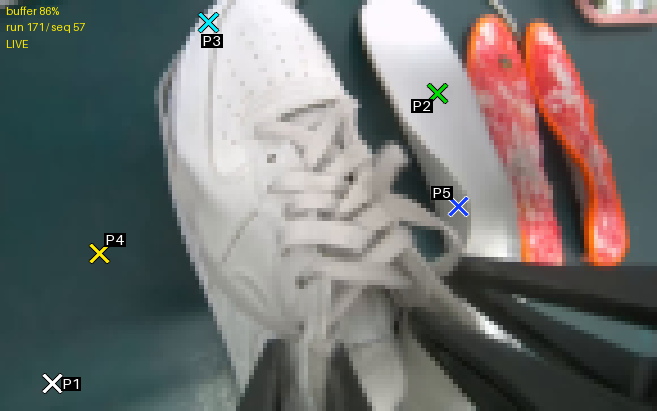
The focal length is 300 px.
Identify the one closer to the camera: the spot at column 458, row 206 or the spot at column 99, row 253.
the spot at column 99, row 253
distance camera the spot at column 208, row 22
about 13.5 cm
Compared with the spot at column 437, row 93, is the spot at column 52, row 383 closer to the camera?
yes
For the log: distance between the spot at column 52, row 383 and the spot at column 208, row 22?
about 17.6 cm
